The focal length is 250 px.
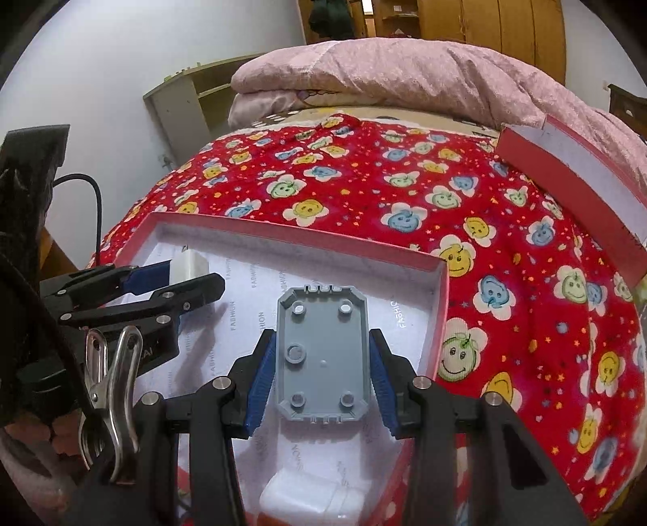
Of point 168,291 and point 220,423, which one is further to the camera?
point 168,291

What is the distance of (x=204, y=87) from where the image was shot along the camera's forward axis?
0.995 m

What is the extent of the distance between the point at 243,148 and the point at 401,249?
369mm

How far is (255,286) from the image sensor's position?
0.178 meters

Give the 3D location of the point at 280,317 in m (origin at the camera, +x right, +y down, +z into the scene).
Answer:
(-0.021, 0.022, 0.122)

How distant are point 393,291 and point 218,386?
0.388ft

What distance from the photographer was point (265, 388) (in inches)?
3.62

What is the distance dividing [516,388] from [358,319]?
11.4 centimetres

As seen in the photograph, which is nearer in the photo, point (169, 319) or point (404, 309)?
point (169, 319)

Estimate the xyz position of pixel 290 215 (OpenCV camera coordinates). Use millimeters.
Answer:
(-30, -51, 218)

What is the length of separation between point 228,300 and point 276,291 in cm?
3.9

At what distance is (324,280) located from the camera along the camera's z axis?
170 mm

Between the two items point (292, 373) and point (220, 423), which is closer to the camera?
point (220, 423)

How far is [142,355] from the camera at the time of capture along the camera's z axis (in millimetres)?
79

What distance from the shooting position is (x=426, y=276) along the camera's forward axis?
5.50 inches

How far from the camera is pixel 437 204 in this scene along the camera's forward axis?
0.206 m

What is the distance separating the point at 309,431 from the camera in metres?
0.120

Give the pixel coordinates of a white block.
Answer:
[315, 500]
